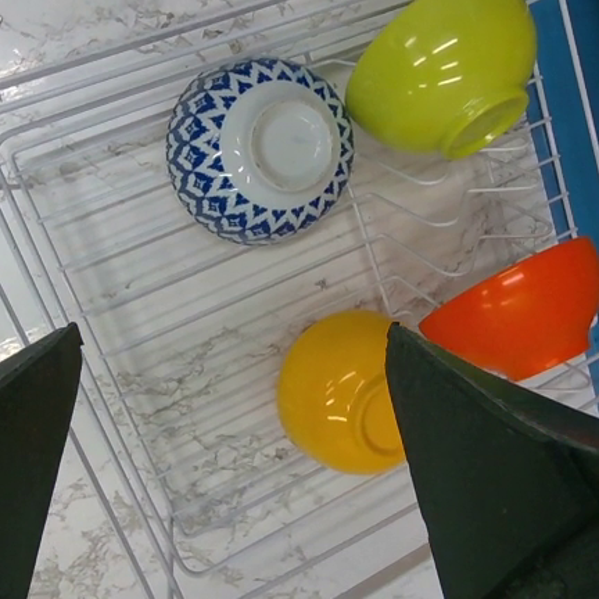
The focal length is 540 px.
Question: Given the gripper's current pointing direction, how far ahead of the fingertips is the lime-green bowl at x=440, y=79? Report lengths in m.
Answer: 0.173 metres

Question: Looking at this frame, how far are the fingertips from the red-orange bowl at x=516, y=325? Report lengths in m.
Answer: 0.214 metres

Question: sideways offset the blue-white patterned bowl at x=261, y=128 vs gripper
Report lengths in m.
Answer: 0.015 metres right

Question: How far must I translate sideways so my jaws align with the orange-yellow bowl at x=334, y=405? Report lengths in m.
Answer: 0.060 metres right

Question: Give the lateral move that would center the gripper on the lime-green bowl at x=440, y=79. Report lengths in m.
Answer: 0.107 metres right

